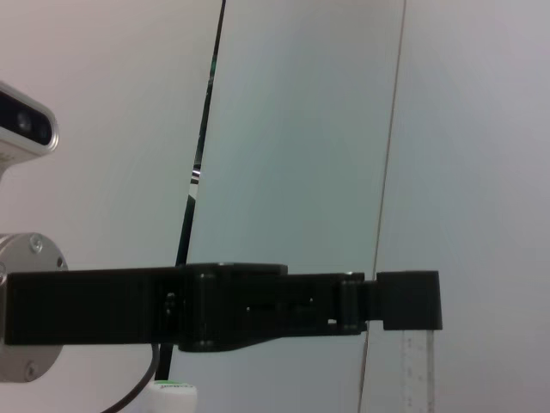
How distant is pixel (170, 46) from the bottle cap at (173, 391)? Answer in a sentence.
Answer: Measured in 3D, the distance from the bottle cap at (173, 391) to pixel (170, 46) is 24.6 inches.
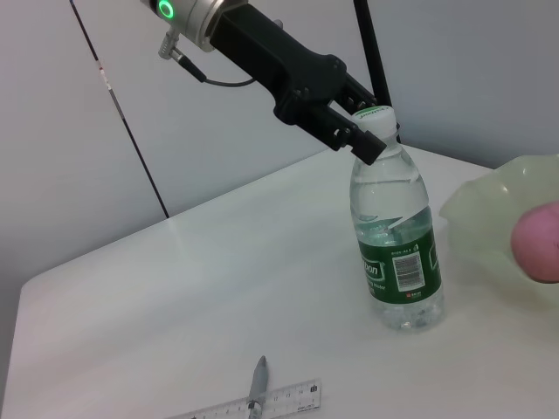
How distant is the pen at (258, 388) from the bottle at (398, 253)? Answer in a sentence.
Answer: Measured in 3D, the distance from the bottle at (398, 253) to the pen at (258, 388) is 5.9 inches.
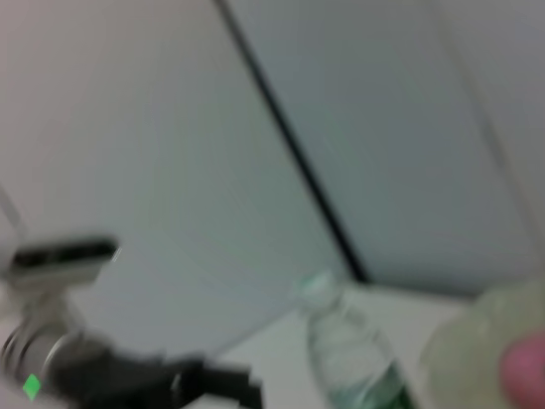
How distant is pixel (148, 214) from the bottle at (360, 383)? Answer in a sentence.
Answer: Measured in 3D, the distance from the bottle at (360, 383) to pixel (148, 214) is 19.8 inches.
